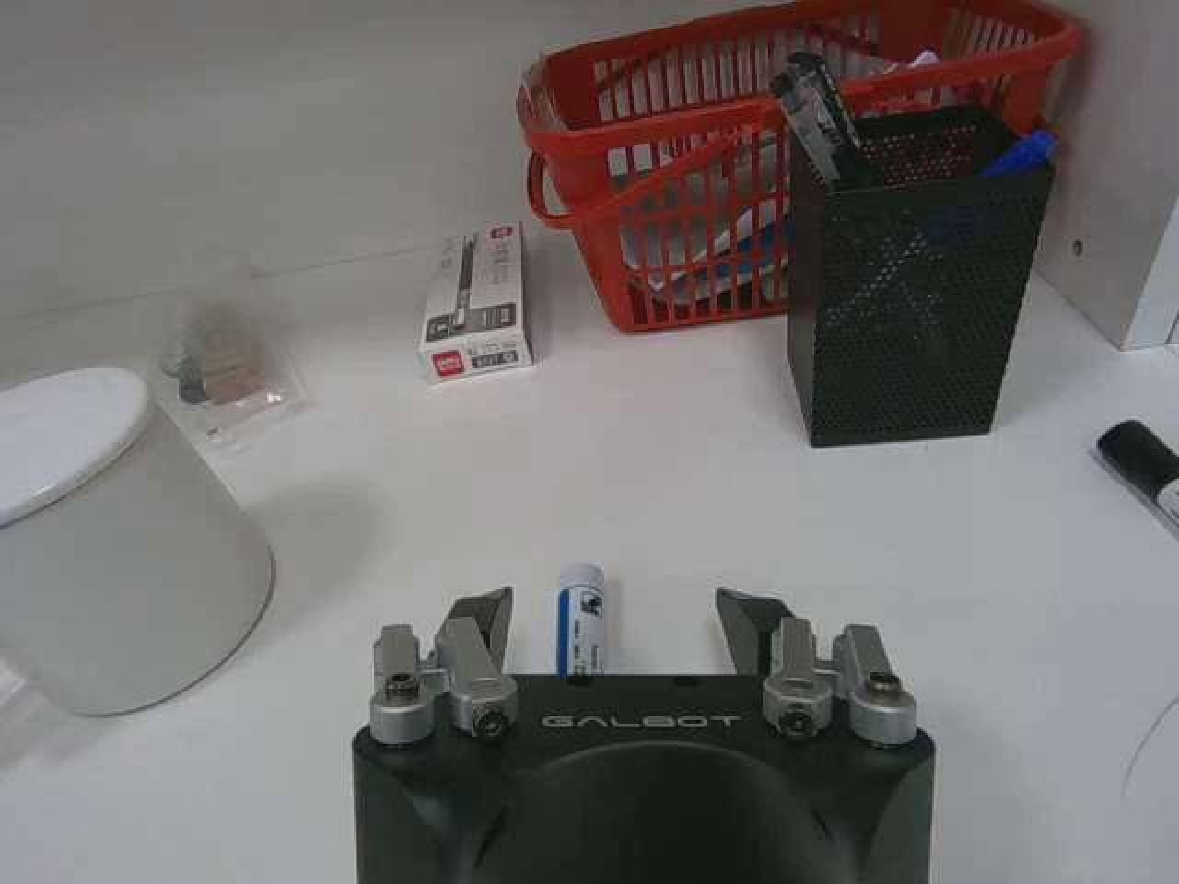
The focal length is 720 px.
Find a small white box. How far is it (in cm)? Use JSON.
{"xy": [479, 306], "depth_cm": 40.0}
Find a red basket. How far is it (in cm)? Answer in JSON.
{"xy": [737, 129], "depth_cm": 29.7}
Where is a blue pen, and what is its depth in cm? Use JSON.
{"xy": [1021, 153], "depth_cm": 22.5}
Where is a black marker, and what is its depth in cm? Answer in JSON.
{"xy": [1141, 461], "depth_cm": 25.1}
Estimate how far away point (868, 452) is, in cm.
29.4
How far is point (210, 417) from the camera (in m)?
0.387
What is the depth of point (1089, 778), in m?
0.190
